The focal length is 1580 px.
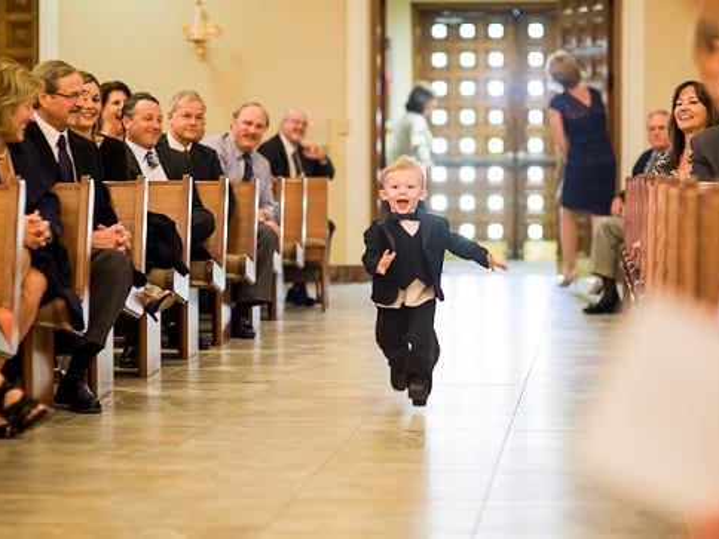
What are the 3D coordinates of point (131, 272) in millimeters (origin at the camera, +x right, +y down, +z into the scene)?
(-941, 12, 6549)

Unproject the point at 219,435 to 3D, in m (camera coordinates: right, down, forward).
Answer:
(-0.50, 0.59, 5.66)

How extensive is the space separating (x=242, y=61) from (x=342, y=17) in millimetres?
926

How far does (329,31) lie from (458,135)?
4.86 m

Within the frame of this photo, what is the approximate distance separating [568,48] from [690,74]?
48.3 inches

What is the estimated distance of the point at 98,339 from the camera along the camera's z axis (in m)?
6.28

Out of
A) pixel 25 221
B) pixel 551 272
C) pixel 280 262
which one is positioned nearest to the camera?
pixel 25 221

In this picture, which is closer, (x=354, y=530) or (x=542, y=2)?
(x=354, y=530)

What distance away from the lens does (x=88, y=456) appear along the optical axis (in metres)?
5.23

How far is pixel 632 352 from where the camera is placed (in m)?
1.76

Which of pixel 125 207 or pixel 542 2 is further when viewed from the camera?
pixel 542 2

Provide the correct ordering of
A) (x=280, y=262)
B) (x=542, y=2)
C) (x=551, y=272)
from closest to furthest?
1. (x=280, y=262)
2. (x=551, y=272)
3. (x=542, y=2)

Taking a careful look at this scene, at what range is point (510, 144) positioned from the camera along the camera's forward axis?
17.8 m

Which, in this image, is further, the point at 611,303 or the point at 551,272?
the point at 551,272

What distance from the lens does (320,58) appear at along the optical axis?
13.5m

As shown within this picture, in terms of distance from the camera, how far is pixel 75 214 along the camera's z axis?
633 centimetres

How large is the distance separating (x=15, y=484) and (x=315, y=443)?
1152mm

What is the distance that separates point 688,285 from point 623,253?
20.1 feet

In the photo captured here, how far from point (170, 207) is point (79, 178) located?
2.47ft

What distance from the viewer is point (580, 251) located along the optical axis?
13.5 metres

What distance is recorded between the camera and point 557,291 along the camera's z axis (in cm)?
1233

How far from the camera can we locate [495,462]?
5053 mm

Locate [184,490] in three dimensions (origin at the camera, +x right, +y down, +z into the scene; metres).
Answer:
(-0.51, 0.65, 4.63)
